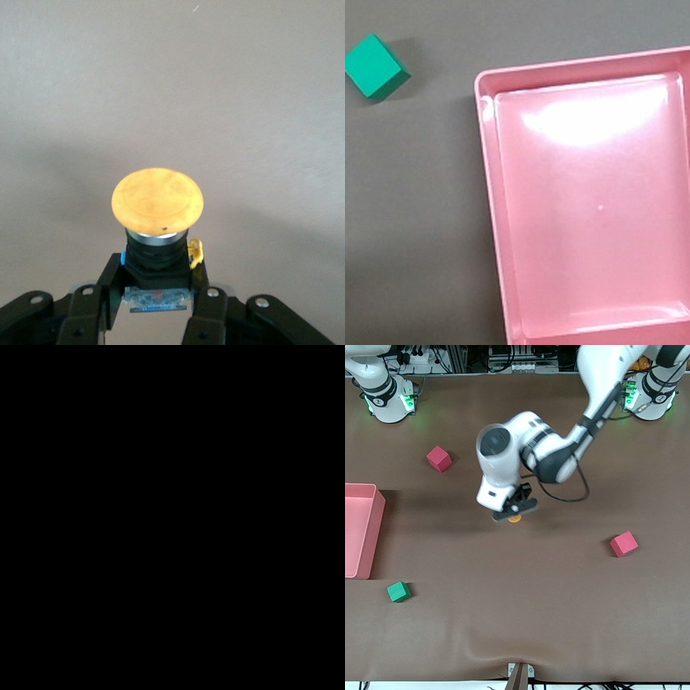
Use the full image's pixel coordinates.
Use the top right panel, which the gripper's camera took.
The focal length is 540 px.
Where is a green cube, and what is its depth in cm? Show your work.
Pixel: (374, 67)
Endpoints: (354, 46), (393, 92)
Size in pixels = sqrt((393 - 354)**2 + (92 - 46)**2) = 60 px
Actual size ~ 6.2 cm
Depth = focal length * actual size / size in pixels = 540 * 6.2 / 60 = 55.8 cm
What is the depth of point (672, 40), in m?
0.609
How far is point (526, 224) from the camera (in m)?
0.644
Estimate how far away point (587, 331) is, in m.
0.661
